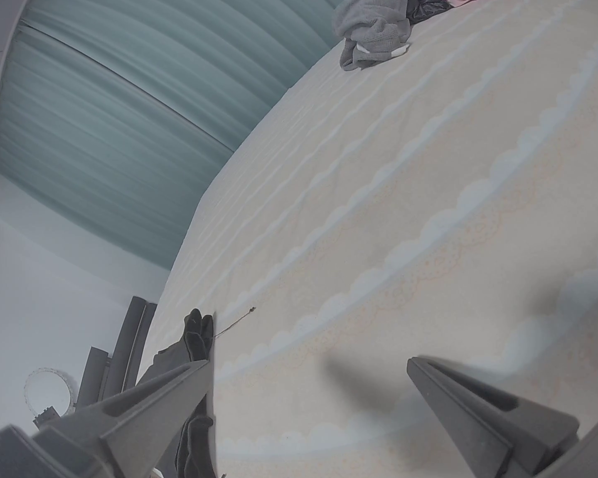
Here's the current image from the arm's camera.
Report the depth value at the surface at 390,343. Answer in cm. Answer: It's roughly 10 cm from the lens.
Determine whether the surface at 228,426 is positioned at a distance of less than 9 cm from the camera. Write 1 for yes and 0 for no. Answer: 0
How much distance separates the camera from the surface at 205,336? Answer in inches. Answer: I'd say 10 in.
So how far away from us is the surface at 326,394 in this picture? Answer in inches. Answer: Maybe 4 in.
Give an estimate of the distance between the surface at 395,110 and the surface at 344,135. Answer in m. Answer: About 0.07 m apart.
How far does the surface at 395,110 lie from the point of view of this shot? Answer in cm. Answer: The camera is 20 cm from the surface at 395,110.
